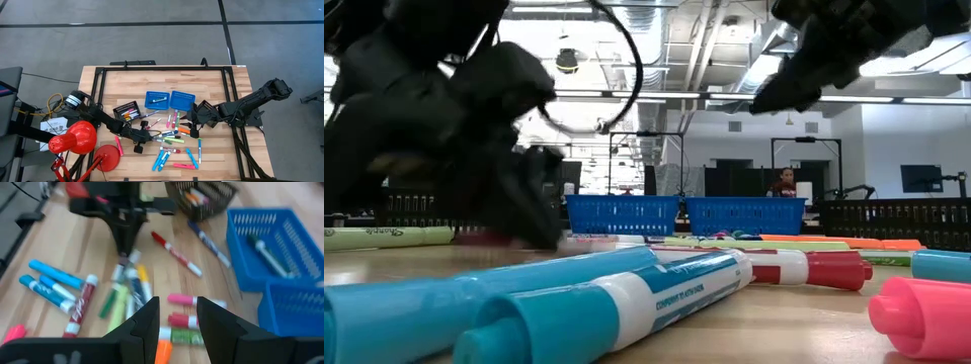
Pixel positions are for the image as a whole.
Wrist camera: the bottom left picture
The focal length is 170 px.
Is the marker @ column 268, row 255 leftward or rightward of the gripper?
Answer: Right for the marker @ column 268, row 255.
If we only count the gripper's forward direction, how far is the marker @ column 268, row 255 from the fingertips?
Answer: Around 0.18 m to go.
